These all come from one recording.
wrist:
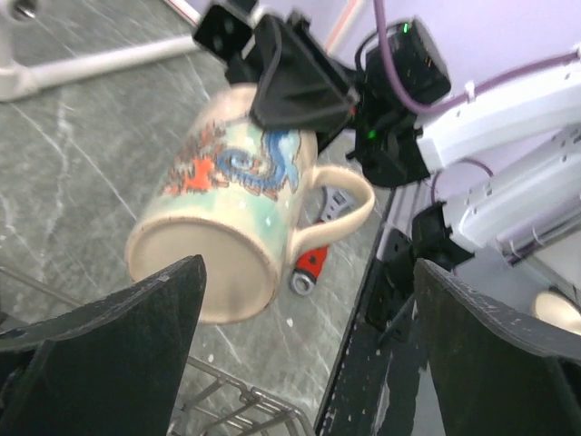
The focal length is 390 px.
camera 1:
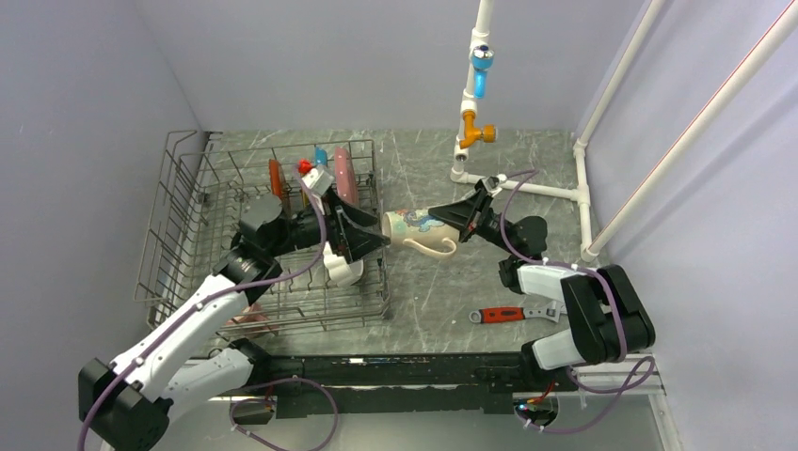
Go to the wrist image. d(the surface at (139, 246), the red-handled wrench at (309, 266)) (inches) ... 14
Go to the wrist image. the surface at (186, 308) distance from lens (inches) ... 5
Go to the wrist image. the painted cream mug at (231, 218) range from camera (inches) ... 7
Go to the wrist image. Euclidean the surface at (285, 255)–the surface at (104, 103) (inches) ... 18
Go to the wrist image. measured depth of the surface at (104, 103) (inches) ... 21
